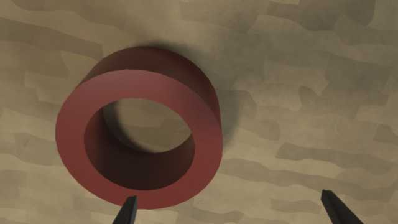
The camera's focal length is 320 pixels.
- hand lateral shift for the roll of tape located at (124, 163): left 0.071 m
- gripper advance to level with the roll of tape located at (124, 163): 0.114 m
